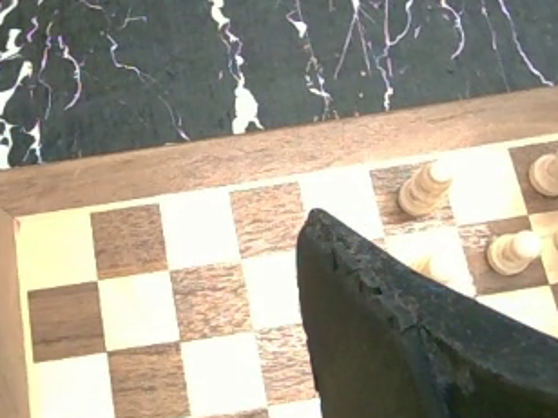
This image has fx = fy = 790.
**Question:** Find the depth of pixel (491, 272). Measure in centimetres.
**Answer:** 34.5

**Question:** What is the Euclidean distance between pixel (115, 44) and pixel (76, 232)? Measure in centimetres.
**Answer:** 10.4

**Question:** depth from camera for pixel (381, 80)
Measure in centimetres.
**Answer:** 38.7

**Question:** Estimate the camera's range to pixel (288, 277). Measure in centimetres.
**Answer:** 33.7

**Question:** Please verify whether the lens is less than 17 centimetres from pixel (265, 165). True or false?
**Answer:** False.

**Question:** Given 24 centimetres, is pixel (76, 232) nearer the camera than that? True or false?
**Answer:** False.

